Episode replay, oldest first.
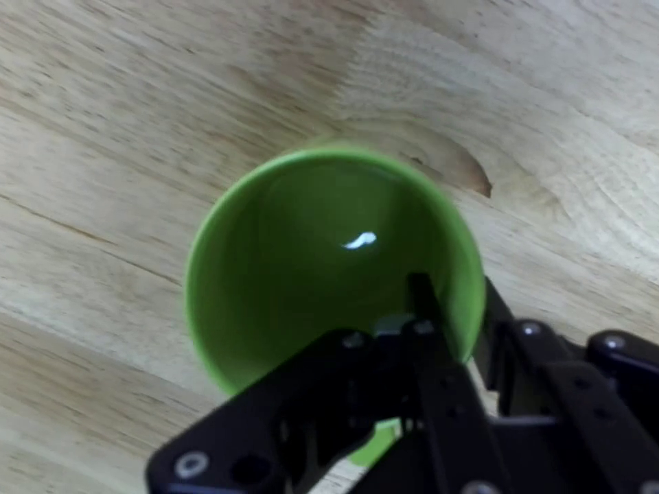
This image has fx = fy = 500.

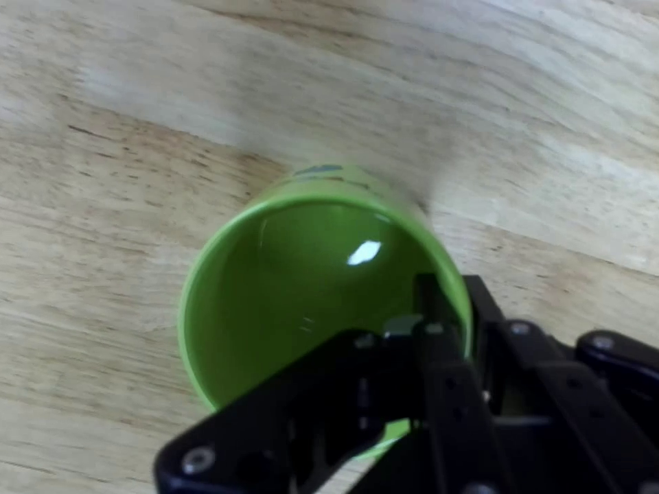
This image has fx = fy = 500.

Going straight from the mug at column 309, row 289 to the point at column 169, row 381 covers 3.8 inches.
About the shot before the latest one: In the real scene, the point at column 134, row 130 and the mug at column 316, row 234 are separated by 3.6 inches, point to point.
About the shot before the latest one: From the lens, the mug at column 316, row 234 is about 9.3 inches away.
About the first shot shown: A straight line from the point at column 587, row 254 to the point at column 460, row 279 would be 4.3 inches long.
